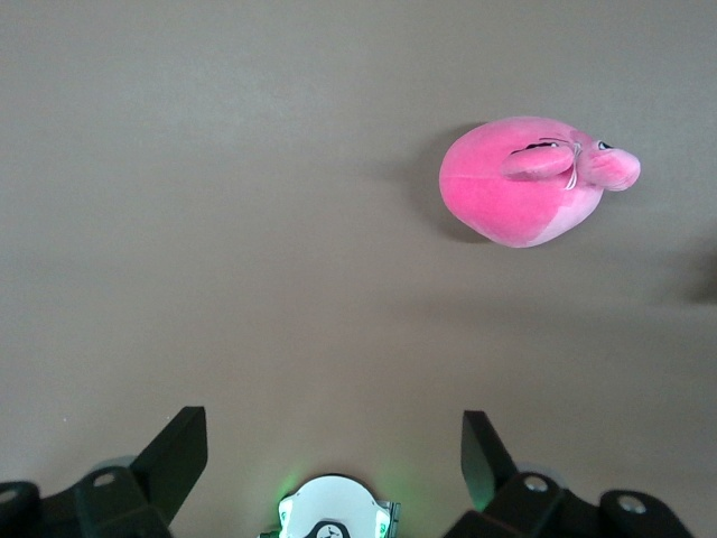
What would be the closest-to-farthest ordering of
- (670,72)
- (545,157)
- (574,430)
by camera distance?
1. (545,157)
2. (670,72)
3. (574,430)

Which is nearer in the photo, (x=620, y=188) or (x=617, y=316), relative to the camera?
(x=620, y=188)

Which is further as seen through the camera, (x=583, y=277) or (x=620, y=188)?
(x=583, y=277)

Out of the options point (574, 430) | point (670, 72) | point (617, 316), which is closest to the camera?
point (670, 72)

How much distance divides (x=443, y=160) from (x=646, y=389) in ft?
1.472

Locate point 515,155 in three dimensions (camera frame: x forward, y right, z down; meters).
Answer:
(0.413, 0.147, -0.113)

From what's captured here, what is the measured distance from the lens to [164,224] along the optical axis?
0.616 metres

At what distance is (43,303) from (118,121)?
12.07 inches

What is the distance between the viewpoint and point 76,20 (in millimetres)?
557

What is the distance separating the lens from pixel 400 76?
21.50 inches

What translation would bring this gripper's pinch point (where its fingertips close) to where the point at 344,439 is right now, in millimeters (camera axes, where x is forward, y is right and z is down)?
(517, -17, 199)

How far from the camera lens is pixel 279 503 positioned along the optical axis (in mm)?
721

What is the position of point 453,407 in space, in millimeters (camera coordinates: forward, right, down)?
(653, 137, 201)

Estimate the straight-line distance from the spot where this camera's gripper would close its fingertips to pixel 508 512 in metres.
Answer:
0.082

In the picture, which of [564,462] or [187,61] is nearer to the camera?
[187,61]

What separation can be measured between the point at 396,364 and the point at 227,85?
449 mm

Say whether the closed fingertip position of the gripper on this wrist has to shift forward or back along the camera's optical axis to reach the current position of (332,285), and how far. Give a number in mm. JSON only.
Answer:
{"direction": "forward", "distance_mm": 455}

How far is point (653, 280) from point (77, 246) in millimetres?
818

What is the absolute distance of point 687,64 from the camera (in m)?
0.520

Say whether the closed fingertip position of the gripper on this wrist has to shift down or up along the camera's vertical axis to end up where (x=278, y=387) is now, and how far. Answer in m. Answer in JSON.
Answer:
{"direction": "down", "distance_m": 0.112}

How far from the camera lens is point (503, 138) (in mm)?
468

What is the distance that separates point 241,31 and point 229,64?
0.139ft

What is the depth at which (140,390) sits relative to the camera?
0.686m

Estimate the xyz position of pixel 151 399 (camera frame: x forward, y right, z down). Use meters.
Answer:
(0.688, -0.335, 0.201)

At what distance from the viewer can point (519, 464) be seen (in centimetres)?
66.7

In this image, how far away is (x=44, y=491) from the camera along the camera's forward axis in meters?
0.748

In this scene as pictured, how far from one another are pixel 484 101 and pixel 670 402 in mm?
509
